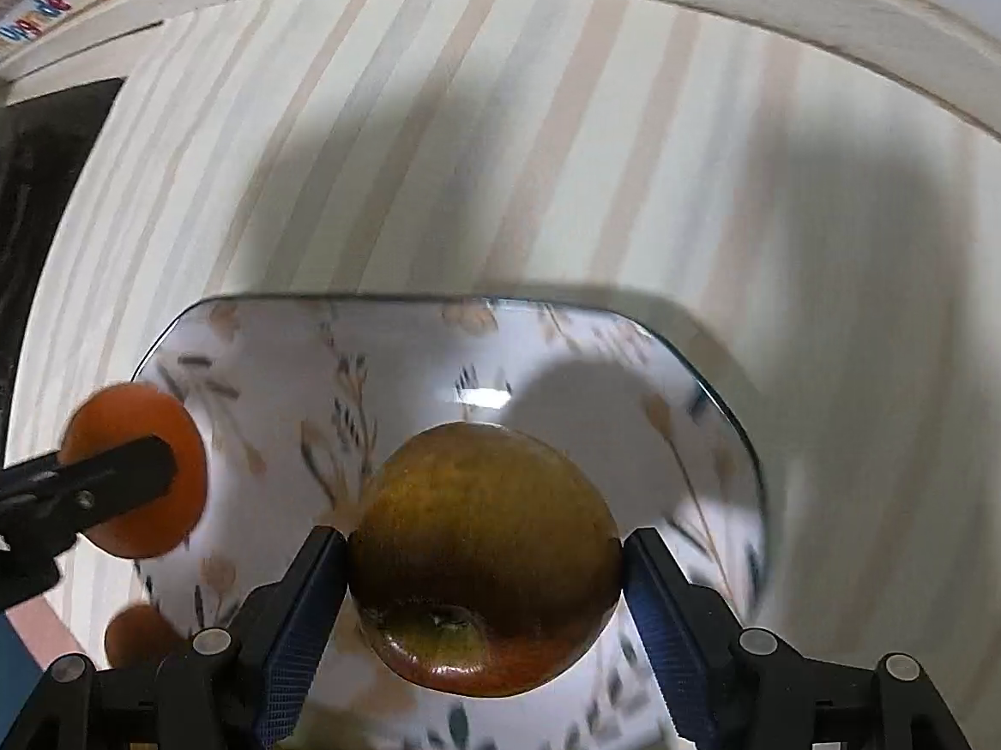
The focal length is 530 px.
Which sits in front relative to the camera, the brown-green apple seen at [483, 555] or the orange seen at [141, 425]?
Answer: That's the brown-green apple.
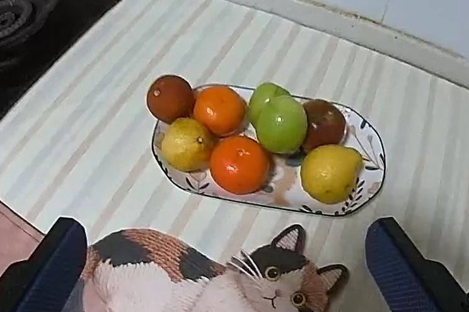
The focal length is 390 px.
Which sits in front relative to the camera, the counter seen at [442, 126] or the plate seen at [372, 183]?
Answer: That's the plate.
